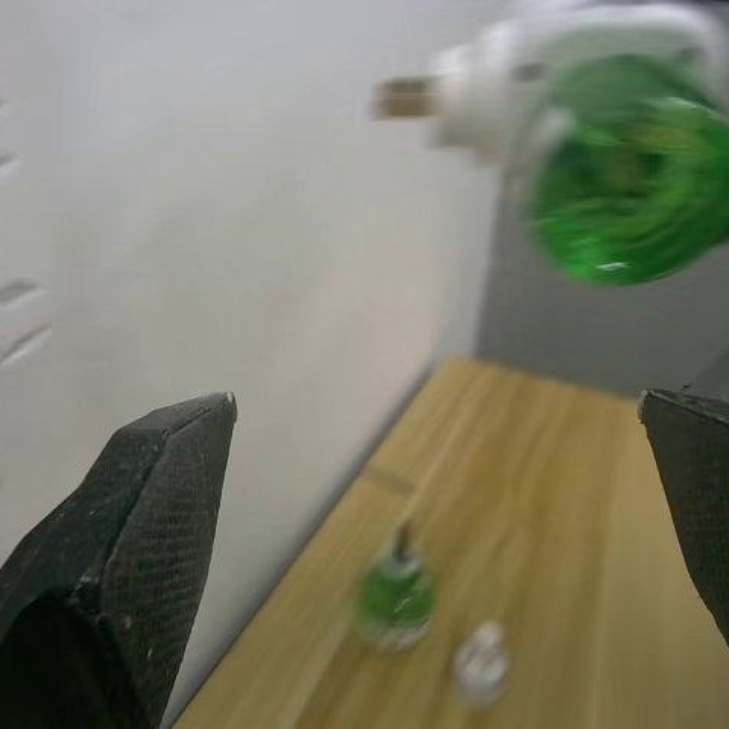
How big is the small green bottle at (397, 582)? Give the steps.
Physical size: about 7.0 cm
Endpoints: (390, 648), (405, 525)
Size in pixels = sqrt((405 - 390)^2 + (648 - 525)^2) = 124 px
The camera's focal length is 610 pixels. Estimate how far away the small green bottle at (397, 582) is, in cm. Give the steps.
Distance from the camera = focal length * physical size / size in pixels = 610 * 7.0 / 124 = 34.4 cm
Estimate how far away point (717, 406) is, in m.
0.086
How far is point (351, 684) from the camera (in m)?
0.316
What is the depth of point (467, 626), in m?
0.351
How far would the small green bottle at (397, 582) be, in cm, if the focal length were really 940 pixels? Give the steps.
Distance from the camera = focal length * physical size / size in pixels = 940 * 7.0 / 124 = 53.1 cm
